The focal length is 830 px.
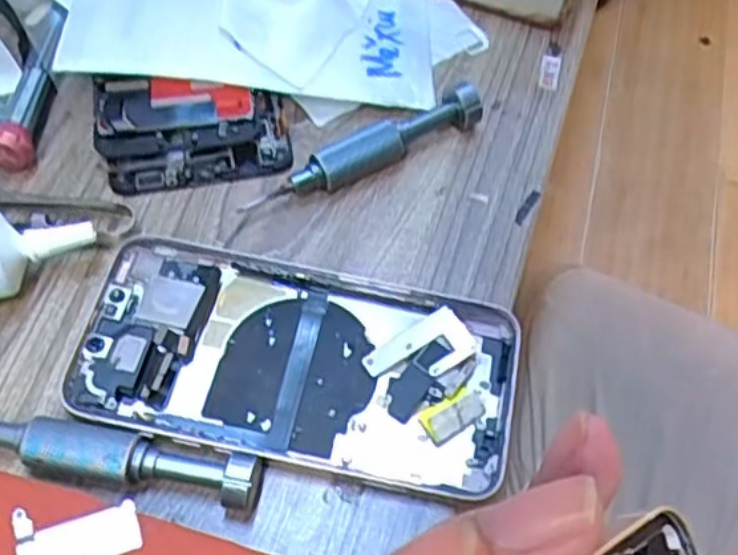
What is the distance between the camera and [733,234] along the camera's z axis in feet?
4.078

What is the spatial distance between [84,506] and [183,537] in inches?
1.10

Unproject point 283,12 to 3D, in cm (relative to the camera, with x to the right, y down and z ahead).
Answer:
(-3.7, -11.4, 35.9)

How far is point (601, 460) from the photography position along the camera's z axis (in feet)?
0.434

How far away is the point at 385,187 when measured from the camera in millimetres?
333

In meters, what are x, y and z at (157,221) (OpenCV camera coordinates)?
(-0.081, -0.022, 0.320)

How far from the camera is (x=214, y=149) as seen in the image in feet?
1.082

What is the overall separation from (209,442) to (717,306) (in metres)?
1.176

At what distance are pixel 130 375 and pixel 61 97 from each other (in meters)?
0.134

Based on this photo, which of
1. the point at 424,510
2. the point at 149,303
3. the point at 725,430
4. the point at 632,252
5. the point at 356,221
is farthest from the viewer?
the point at 632,252

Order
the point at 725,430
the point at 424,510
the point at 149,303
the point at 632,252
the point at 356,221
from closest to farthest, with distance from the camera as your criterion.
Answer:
the point at 424,510 → the point at 149,303 → the point at 356,221 → the point at 725,430 → the point at 632,252

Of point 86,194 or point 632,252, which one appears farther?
point 632,252

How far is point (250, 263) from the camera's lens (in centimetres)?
30.1

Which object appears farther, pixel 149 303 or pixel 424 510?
pixel 149 303

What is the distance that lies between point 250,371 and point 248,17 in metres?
0.159

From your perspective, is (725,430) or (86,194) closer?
(86,194)

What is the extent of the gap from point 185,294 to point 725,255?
3.717ft

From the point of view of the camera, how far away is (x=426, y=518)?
264 mm

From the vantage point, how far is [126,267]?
299 mm

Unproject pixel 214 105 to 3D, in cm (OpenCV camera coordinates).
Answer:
(-6.3, -7.0, 33.7)

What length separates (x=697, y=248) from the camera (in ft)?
4.280

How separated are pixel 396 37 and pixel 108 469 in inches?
8.62

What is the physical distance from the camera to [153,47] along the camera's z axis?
1.113ft
